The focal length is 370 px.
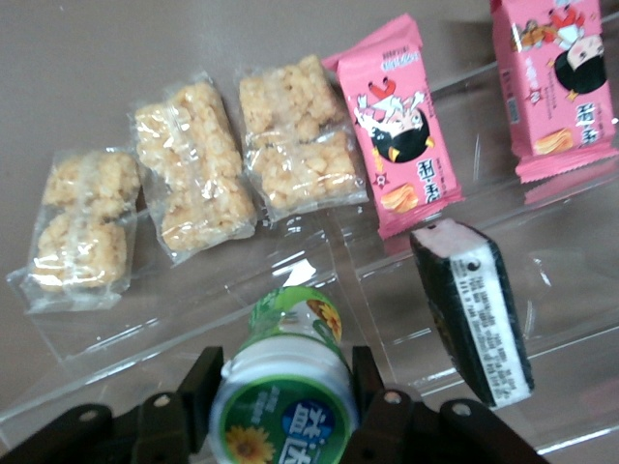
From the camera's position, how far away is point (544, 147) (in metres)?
0.218

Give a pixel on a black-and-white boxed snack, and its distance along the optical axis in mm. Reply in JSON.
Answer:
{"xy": [471, 312], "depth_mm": 155}

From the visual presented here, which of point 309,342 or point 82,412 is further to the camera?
point 309,342

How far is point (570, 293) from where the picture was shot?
301 millimetres

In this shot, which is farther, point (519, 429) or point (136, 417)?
point (519, 429)

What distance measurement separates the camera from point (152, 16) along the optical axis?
0.270 m

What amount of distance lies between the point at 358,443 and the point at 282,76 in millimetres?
230

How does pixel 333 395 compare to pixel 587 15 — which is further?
pixel 587 15

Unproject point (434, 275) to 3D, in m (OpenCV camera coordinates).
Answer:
(0.052, 0.018, 0.162)

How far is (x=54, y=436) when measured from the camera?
0.299 ft

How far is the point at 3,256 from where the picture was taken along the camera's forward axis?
30.2 cm

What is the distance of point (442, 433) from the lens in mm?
98

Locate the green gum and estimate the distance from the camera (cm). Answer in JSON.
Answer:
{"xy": [286, 388], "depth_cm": 12.6}

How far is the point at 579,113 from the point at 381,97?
115 millimetres

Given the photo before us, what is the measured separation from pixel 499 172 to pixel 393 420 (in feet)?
0.803

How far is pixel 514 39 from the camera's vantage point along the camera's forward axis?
209 millimetres

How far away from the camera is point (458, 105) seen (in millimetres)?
277

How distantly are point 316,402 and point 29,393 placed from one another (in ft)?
1.066

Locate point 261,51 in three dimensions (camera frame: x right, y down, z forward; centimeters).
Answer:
(-3.8, -13.3, 27.2)
